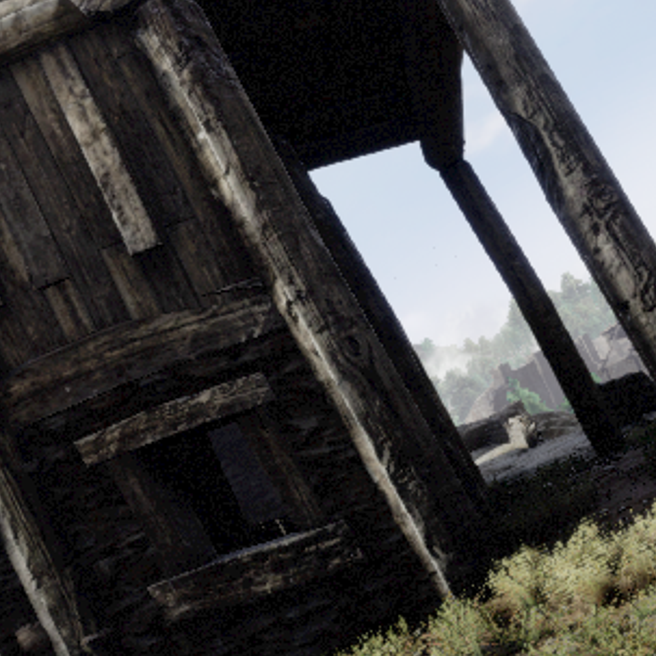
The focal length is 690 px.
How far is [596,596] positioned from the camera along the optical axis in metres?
3.16

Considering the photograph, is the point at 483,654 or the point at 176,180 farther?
the point at 176,180

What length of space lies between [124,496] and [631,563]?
3385 mm

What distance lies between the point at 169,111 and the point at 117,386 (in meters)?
1.94

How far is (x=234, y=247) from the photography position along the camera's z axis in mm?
5066

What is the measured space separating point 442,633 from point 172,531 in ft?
6.75

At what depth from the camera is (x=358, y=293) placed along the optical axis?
7.37 m

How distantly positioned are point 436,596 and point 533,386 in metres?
59.6

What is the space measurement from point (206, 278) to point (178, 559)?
1937 millimetres

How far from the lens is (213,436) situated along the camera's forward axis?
14.6 metres

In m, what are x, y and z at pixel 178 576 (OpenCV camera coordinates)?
(-0.97, 1.70, 4.72)

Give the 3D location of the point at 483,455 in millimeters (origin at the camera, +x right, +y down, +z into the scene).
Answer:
(4364, 3587, 18472)

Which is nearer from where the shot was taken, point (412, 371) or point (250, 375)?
point (250, 375)

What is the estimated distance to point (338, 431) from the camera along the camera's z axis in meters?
4.71

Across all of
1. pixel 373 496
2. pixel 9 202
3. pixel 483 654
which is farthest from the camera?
pixel 9 202

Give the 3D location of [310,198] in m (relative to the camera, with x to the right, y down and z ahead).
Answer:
(-0.11, -1.30, 7.66)

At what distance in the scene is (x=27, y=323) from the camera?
5.35m

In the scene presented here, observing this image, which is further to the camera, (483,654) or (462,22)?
(462,22)

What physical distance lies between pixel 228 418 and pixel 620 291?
2821mm

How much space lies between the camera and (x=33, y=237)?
17.7 feet

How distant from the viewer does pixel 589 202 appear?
4.47m

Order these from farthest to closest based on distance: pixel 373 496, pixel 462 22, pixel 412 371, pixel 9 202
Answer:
pixel 412 371 > pixel 9 202 > pixel 462 22 > pixel 373 496

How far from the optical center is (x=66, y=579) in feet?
16.0
